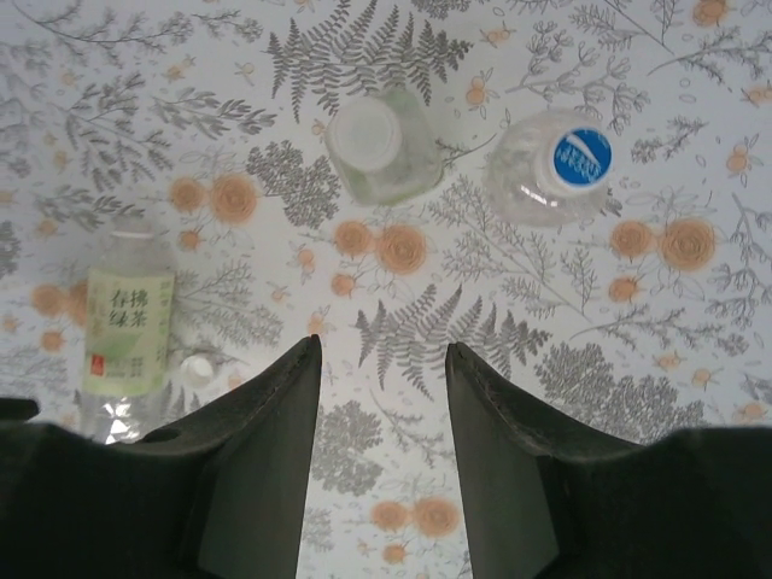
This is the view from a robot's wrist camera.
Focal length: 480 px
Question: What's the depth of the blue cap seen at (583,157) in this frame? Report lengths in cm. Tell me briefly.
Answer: It's about 20.4 centimetres away.

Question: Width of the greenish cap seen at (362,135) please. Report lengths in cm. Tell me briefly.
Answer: Something like 3.3 centimetres.

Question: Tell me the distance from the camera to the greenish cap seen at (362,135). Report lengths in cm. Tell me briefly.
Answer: It's 22.0 centimetres away.

